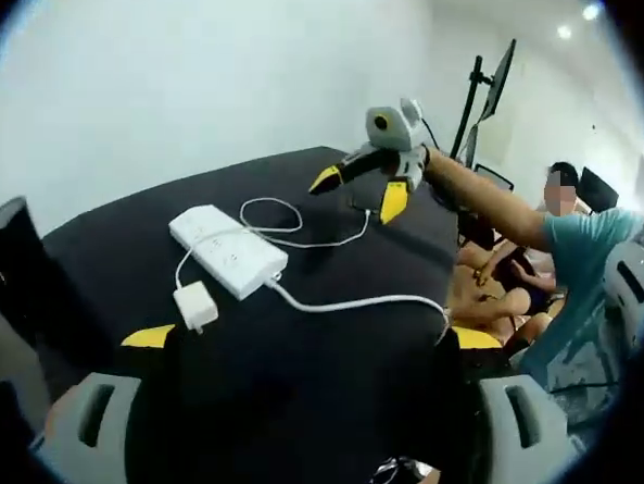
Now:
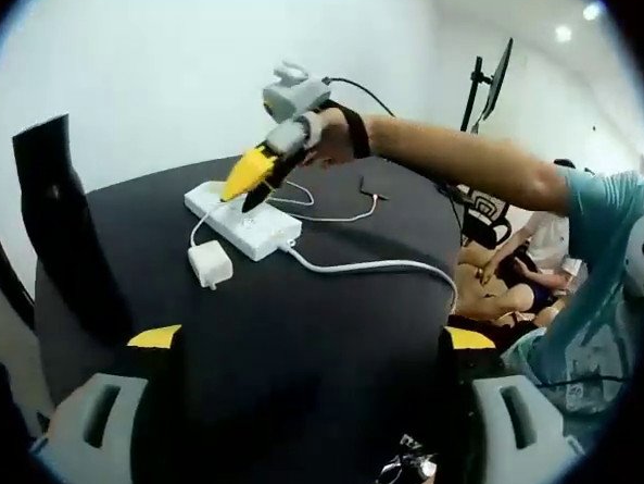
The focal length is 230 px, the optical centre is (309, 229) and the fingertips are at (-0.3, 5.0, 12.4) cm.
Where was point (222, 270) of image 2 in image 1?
[207, 313]
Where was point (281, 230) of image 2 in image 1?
[267, 265]
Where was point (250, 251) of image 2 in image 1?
[235, 291]
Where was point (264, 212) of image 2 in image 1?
[249, 246]
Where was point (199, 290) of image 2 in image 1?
[184, 331]
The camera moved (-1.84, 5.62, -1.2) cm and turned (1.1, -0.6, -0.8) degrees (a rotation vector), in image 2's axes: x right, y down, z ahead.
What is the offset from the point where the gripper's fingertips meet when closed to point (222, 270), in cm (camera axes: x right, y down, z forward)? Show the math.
Match in image 1: (207, 313)
Lens distortion: too large to triangulate
Estimated depth ~ 25.5 cm
Right of the camera ~ -10.4 cm
Down from the camera ~ 4.8 cm
Offset = (right, down, depth) - fingertips = (-10.4, 4.8, 25.5) - (-0.3, 5.0, 12.4) = (-10.1, -0.2, 13.1) cm
Between the fingers? no
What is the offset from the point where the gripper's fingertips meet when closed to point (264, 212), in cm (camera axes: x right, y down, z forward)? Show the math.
Match in image 1: (249, 246)
Lens distortion: small
Corrected for the turn = (249, 246) rotated by (-1.1, 0.6, 0.8) degrees = (251, 250)
Disparity in y = 250 - 212 = 38 px
Pixels from centre = 250 - 229 = 21 px
Depth = (focal length * move down - pixels from centre * move ahead) / disparity = (230 * 5.62 - 21 * (-1.2)) / 38 = (1292.6 - (-25.2)) / 38 = 1317.8 / 38 = 34.7 cm
Right of the camera ~ -7.0 cm
Down from the camera ~ -2.6 cm
Offset = (right, down, depth) - fingertips = (-7.0, -2.6, 34.7) - (-0.3, 5.0, 12.4) = (-6.7, -7.6, 22.3) cm
Between the fingers? no
